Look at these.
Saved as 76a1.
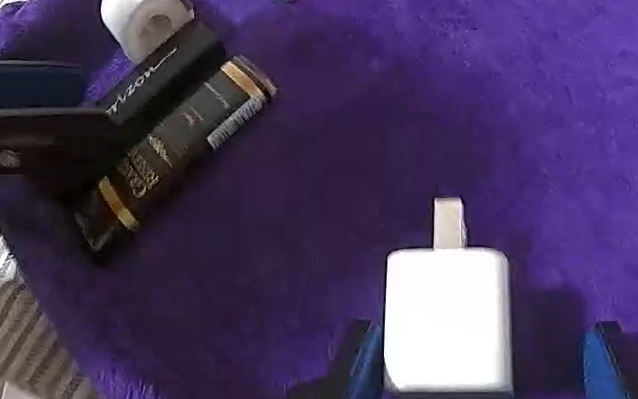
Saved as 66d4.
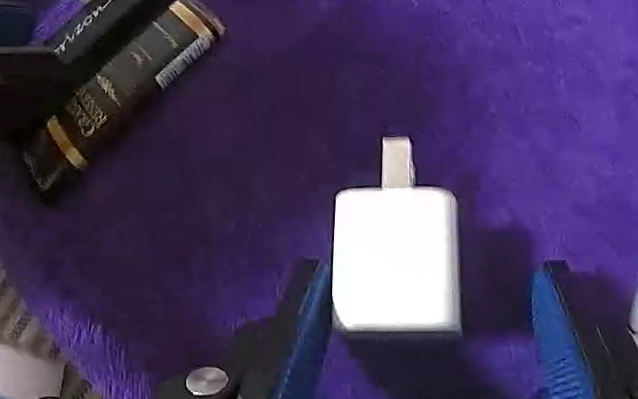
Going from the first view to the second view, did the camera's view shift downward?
yes

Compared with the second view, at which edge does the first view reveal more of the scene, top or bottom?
top

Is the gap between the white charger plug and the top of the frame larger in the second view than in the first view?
no

